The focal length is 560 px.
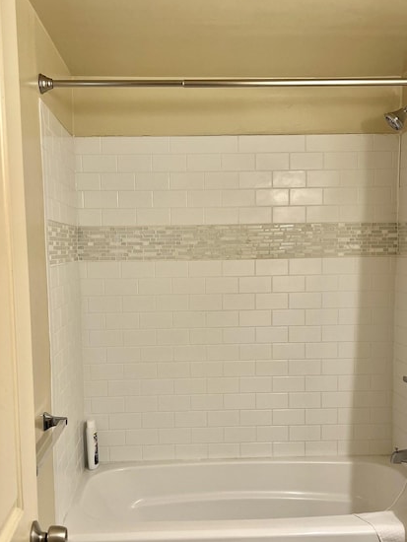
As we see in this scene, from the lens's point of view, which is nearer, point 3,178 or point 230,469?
point 3,178

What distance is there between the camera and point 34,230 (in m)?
1.86

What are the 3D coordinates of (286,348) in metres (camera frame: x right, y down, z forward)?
(0.42, 0.40, 2.83)

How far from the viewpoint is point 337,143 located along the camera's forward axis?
111 inches

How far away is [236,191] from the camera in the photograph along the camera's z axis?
2.80 metres

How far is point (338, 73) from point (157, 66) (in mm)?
830

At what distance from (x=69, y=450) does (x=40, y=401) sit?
561 millimetres

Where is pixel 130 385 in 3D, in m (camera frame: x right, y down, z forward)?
(-0.37, 0.58, 2.78)

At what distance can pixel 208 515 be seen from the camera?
2.69 meters

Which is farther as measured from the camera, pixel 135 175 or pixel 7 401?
pixel 135 175

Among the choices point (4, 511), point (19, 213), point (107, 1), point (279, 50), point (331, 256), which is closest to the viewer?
point (4, 511)

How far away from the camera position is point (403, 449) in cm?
246

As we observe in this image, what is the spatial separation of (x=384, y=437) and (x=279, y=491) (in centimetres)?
62

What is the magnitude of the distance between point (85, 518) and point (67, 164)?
1.52 metres

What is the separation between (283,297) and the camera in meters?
2.82

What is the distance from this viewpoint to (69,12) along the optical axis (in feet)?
6.48

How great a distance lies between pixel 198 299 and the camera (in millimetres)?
2799

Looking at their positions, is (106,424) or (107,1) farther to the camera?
(106,424)

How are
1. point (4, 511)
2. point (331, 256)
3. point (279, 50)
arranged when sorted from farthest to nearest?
point (331, 256), point (279, 50), point (4, 511)

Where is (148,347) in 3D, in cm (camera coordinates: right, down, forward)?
(-28, 39, 278)

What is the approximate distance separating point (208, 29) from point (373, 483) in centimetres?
220

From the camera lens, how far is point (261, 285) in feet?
9.24

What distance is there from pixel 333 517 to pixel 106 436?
1204mm
